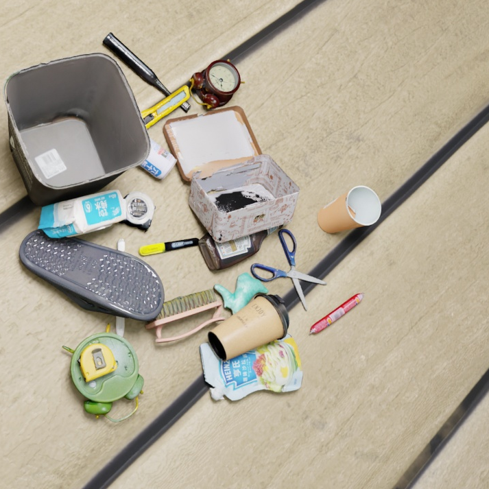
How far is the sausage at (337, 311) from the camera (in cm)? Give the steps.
Edges: (309, 333), (363, 294)
Physical span across the line of sight: about 13.3 cm
Span in pixels = sqrt((363 - 309)^2 + (333 - 294)^2) = 67 px
Focal length: about 630 px
Distance from the camera = focal length * physical span / span in pixels = 630 * 13.3 / 67 = 125.1 cm
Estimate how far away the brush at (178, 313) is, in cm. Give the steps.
Edges: (147, 329), (219, 295)
Physical span across the line of sight: about 14.4 cm
Span in pixels = sqrt((219 - 147)^2 + (329 - 295)^2) = 80 px
Distance from the camera = focal length * physical span / span in pixels = 630 * 14.4 / 80 = 113.4 cm
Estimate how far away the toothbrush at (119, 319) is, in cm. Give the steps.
Edges: (120, 238), (119, 335)
Physical span across the line of sight: about 17.6 cm
Span in pixels = sqrt((120 - 119)^2 + (335 - 238)^2) = 97 px
Distance from the camera = focal length * physical span / span in pixels = 630 * 17.6 / 97 = 114.3 cm
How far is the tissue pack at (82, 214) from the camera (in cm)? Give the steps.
Edges: (38, 227), (125, 206)
Physical span across the line of sight: about 15.5 cm
Span in pixels = sqrt((125 - 38)^2 + (227 - 206)^2) = 89 px
Distance from the camera = focal length * physical span / span in pixels = 630 * 15.5 / 89 = 109.7 cm
